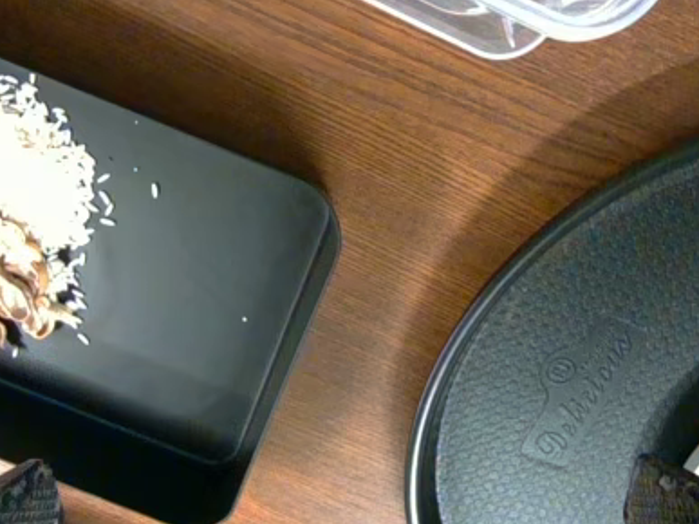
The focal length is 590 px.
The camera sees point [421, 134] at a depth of 0.256 m.
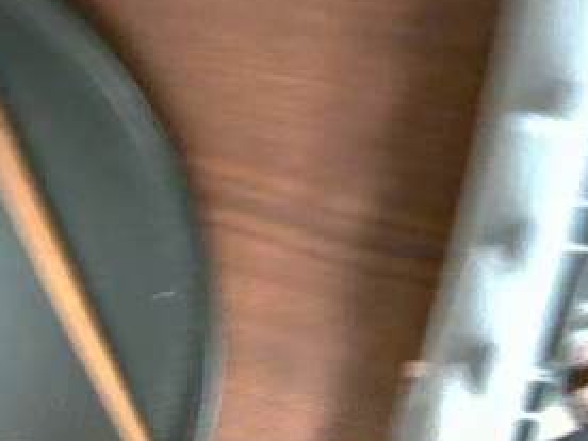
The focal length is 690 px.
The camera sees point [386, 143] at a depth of 0.274 m.
